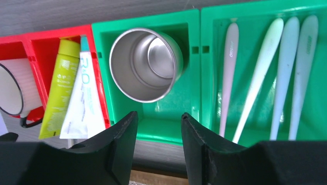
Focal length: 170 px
Q: Compute the distance along the gripper's forward axis from the finger tips to the steel cup at column 144, row 63. (Unit: metres) Leave out the unit.
A: 0.106
Q: Do we move right or left to line up with the steel cup at column 144, row 63?
A: left
